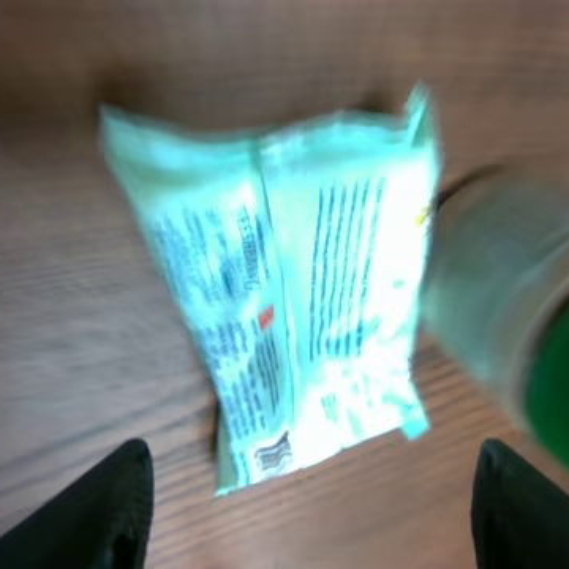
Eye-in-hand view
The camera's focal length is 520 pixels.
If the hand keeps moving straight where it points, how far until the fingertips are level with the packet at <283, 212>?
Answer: 4.3 centimeters ahead.
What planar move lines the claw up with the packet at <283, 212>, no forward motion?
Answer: 0.5 centimeters to the left and 3.5 centimeters up in the end effector's frame.
